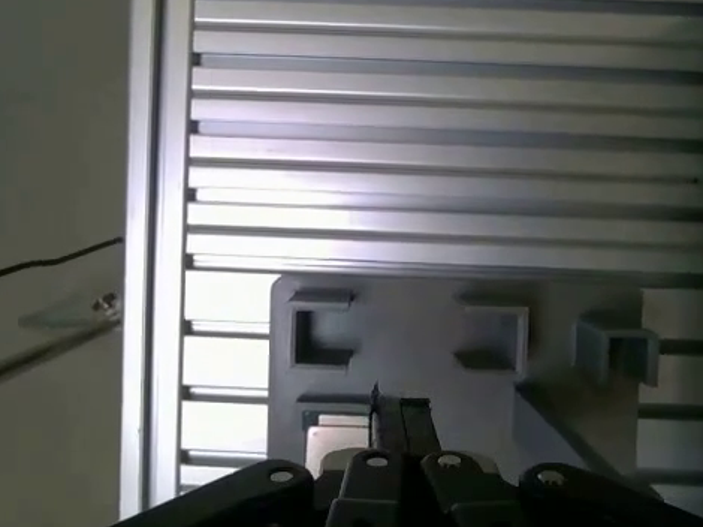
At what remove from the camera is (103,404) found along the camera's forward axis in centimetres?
121.8

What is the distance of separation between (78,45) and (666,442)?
123.5cm

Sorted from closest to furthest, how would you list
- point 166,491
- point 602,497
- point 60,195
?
point 602,497 → point 166,491 → point 60,195

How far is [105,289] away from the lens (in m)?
1.21

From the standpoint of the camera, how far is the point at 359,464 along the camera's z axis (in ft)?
0.39

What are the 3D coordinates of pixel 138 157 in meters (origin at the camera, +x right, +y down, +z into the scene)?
(-0.126, -0.063, 0.348)

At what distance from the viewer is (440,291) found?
13.64 inches

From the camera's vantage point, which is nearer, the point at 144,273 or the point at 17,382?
the point at 144,273

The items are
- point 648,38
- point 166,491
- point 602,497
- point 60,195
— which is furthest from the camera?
point 60,195

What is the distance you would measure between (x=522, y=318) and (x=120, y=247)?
3.466 ft

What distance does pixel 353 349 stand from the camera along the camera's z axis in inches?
13.76

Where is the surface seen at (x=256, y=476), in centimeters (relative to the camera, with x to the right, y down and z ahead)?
(-1.8, 4.0, 11.2)

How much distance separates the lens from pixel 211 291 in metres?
0.36

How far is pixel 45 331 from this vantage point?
1.22 meters

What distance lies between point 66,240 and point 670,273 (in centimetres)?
115.1

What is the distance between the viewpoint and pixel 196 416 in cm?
36.2

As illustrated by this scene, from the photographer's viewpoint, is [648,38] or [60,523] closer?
[648,38]

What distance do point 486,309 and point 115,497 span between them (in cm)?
117.1

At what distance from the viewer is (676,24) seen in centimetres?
33.7

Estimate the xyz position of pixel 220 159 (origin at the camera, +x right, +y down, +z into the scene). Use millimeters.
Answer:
(-78, -62, 352)

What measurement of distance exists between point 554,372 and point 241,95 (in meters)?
0.25

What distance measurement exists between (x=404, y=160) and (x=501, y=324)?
4.34 inches

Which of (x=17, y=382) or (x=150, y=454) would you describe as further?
(x=17, y=382)
